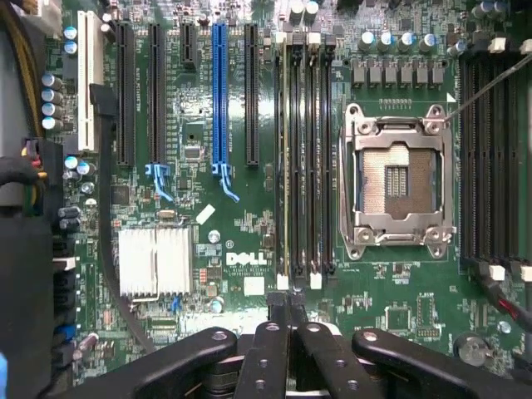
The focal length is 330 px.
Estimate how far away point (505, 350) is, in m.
0.22
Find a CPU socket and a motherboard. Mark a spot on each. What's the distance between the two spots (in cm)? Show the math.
CPU socket: pixel (394, 160), depth ≈ 21.5 cm
Motherboard: pixel (287, 158), depth ≈ 21.4 cm
Offset across the image ≈ 7.1 cm
Depth offset = 21.5 - 21.4 = 0.1 cm
Total distance = sqrt(offset across the image^2 + depth offset^2) = sqrt(7.1^2 + 0.1^2) = 7.1 cm
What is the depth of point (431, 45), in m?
0.21
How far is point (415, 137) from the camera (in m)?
0.21
